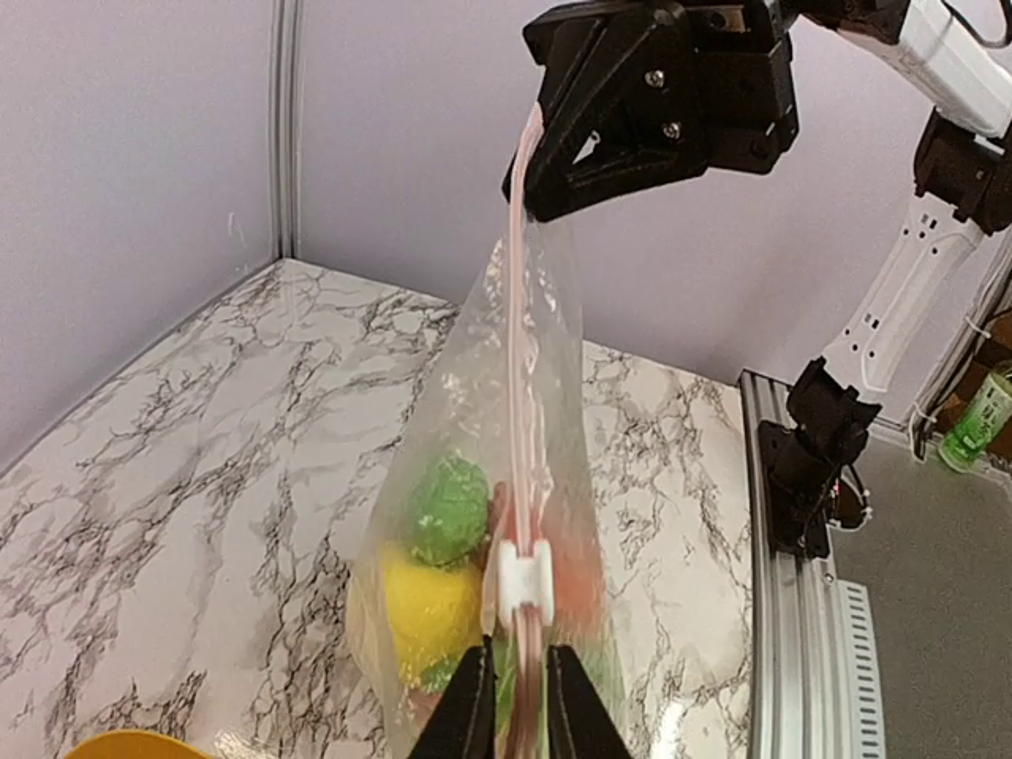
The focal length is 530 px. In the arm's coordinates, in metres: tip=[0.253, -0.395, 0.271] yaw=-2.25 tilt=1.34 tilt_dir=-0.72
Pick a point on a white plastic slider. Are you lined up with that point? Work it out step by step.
White plastic slider: at (525, 584)
Spot straight below the gripper: below the picture
Error right in the picture ≈ 0.000 m
Error up in the picture ≈ 0.016 m
Picture right, in the arm's axes = (cos(yaw), sin(yaw)) = (cos(-2.25), sin(-2.25)) = (-0.628, -0.778)
Picture up, in the arm's axes = (-sin(yaw), cos(yaw)) = (0.778, -0.628)
Move = error right × picture right + error up × picture up = 0.000 × (-0.628, -0.778) + 0.016 × (0.778, -0.628) = (0.012, -0.010) m
Target = tip + move = (0.253, -0.395) + (0.012, -0.010) = (0.265, -0.405) m
Length of the move = √(0.012² + (-0.010)²) = 0.016 m
Lined up (within 0.02 m)? 0.016 < 0.02, so yes
